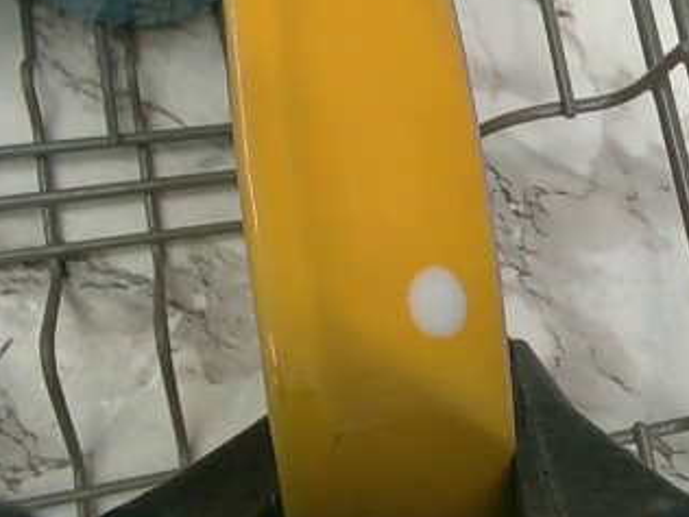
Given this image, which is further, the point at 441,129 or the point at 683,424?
the point at 683,424

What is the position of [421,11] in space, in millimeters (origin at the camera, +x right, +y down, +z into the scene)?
(9, -27, 95)

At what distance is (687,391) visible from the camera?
0.933 ft

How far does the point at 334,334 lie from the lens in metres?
0.08

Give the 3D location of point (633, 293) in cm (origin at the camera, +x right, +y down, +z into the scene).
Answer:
(10.1, 1.2, 28.8)

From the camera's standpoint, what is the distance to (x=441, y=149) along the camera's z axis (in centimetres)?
9.2

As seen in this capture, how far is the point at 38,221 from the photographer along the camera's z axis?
268 mm

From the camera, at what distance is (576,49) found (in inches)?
11.91

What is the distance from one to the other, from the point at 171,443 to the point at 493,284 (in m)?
0.19

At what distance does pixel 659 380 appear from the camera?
28.4cm

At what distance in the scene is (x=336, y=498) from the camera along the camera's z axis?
0.276 ft

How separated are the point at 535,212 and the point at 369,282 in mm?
214

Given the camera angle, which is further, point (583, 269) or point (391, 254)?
point (583, 269)

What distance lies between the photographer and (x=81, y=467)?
25.6 centimetres

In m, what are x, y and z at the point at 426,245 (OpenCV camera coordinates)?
(0.009, -0.001, 0.089)

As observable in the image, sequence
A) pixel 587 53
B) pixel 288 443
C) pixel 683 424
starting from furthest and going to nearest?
pixel 587 53
pixel 683 424
pixel 288 443

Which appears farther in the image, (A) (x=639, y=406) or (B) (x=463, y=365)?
(A) (x=639, y=406)

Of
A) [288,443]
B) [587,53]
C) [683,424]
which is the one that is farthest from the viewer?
[587,53]

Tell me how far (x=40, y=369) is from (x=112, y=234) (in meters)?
0.04

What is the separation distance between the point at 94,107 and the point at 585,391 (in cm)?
18.1

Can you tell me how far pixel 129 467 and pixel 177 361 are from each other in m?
0.03

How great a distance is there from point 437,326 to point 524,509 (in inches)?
0.80

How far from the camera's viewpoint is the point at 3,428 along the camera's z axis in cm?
25.7
